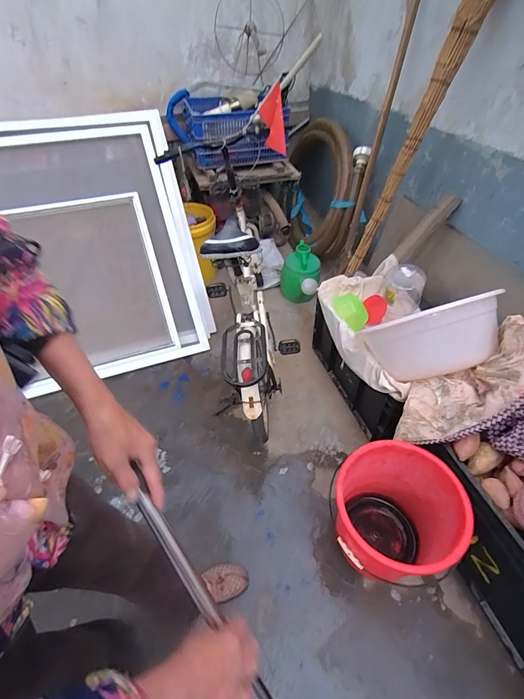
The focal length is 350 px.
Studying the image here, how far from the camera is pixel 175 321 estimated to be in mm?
1688

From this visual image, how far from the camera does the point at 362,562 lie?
933mm

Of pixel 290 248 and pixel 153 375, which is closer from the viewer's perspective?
pixel 153 375

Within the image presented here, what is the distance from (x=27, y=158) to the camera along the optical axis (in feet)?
5.337

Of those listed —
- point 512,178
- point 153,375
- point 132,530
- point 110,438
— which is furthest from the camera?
point 153,375

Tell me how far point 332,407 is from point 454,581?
67.0 centimetres

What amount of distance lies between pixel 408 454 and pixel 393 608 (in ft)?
1.418

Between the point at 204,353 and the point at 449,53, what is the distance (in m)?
1.414

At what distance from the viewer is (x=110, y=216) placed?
167.2 cm

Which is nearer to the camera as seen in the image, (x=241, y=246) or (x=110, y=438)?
(x=110, y=438)

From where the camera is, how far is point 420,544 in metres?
1.079

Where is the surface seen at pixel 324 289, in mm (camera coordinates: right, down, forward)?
(258, -244, 1426)

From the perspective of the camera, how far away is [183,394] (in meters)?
1.510

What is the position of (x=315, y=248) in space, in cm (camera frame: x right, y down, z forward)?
(32.9, -62.4, 214.8)

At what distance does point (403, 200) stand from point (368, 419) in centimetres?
104.6

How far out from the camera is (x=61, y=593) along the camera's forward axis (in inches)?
39.18

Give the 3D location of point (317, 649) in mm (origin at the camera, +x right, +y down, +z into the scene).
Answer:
(146, 790, 916)

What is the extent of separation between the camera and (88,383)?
40.2cm

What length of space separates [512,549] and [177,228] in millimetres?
1724

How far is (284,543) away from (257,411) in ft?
1.406

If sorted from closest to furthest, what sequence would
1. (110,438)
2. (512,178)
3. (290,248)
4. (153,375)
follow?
(110,438), (512,178), (153,375), (290,248)

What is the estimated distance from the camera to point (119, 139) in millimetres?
1697

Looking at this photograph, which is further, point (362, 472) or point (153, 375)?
point (153, 375)
